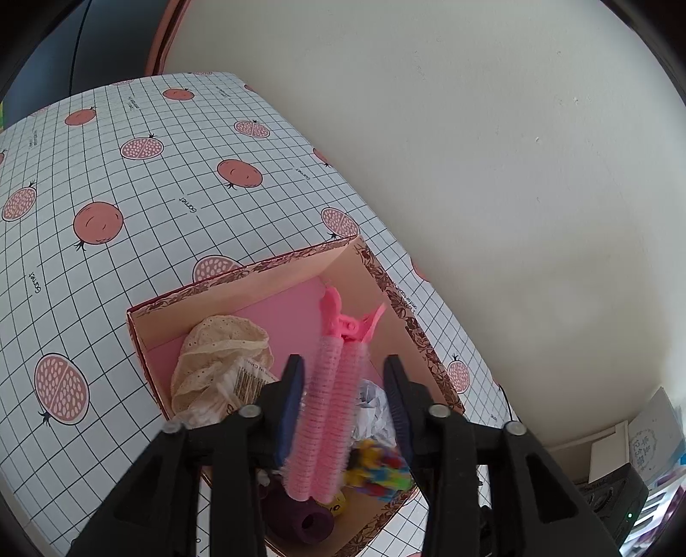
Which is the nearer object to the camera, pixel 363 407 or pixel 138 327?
pixel 138 327

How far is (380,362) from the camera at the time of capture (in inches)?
12.28

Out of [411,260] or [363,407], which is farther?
[411,260]

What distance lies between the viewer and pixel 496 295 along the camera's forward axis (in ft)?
1.530

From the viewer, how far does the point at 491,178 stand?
1.233ft

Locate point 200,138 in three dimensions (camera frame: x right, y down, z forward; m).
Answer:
(-0.231, -0.255, 0.329)

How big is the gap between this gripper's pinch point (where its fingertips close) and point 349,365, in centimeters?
1.3

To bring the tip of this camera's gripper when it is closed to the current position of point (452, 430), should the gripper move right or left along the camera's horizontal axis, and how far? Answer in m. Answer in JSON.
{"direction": "right", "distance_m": 0.035}

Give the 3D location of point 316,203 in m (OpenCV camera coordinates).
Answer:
(-0.041, -0.146, 0.406)

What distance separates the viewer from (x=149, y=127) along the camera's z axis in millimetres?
277

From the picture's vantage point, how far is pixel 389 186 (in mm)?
493

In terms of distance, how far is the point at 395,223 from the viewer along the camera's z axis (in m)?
0.523

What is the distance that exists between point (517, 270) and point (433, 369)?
12.16 inches

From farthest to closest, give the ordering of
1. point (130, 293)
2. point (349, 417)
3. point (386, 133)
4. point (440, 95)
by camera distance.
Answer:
point (386, 133) → point (440, 95) → point (130, 293) → point (349, 417)

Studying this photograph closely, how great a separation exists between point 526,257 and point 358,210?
330 millimetres

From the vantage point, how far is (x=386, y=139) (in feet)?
1.469

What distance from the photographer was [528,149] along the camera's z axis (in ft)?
1.019

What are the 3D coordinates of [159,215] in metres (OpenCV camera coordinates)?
(-0.215, -0.093, 0.246)

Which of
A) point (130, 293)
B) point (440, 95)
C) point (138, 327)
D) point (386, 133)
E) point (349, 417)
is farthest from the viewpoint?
point (386, 133)

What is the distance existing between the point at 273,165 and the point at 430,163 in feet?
0.926

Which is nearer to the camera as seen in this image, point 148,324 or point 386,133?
point 148,324

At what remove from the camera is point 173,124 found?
0.309 metres

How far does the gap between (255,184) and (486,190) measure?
1.276ft

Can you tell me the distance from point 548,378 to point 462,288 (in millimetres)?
321

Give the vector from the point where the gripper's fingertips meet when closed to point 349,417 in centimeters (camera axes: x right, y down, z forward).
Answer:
(0.4, 2.1, -2.1)

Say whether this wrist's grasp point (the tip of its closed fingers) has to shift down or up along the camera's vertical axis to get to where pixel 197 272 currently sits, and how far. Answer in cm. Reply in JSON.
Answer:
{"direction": "up", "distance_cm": 5.8}

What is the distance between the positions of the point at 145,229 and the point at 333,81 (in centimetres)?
48.2
